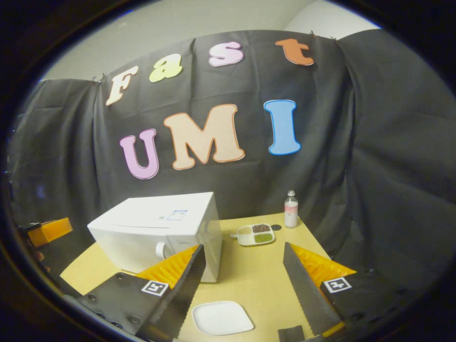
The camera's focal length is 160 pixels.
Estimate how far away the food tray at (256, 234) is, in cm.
70.7
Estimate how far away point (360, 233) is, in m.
0.688
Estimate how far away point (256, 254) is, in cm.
54.1
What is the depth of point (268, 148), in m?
0.738
